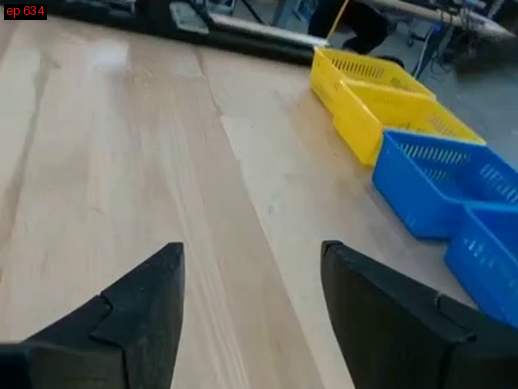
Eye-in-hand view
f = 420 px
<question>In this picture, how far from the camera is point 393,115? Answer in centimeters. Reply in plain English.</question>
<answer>I'd say 58.3 cm.</answer>
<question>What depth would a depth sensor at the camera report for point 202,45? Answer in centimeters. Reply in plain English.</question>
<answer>I'd estimate 63.0 cm.</answer>
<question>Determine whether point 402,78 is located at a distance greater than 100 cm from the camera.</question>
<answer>No</answer>
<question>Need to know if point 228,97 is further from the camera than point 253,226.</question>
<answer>Yes</answer>
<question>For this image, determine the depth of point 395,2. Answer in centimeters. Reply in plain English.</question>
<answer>About 235.7 cm from the camera.</answer>
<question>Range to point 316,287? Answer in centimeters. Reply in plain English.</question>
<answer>I'd say 32.1 cm.</answer>
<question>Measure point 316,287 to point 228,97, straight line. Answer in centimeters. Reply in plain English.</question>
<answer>Approximately 29.2 cm.</answer>
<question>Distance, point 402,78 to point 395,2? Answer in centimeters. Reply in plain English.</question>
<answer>It comes to 199.3 cm.</answer>
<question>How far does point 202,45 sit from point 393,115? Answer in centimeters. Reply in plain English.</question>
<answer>~29.8 cm</answer>
